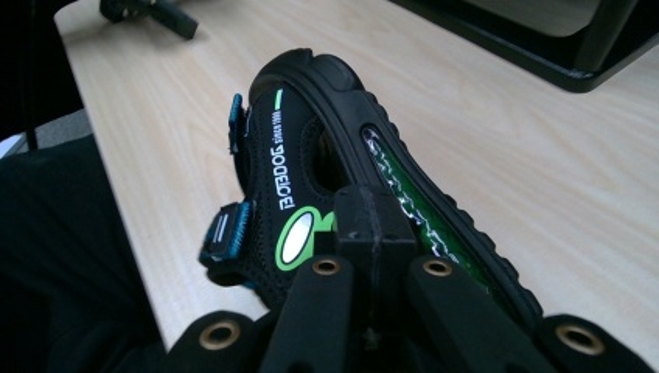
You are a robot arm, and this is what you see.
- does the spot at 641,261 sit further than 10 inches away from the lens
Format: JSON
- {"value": false}
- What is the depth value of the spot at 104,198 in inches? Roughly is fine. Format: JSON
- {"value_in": 13}
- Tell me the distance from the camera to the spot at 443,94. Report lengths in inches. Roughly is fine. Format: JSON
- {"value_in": 10}
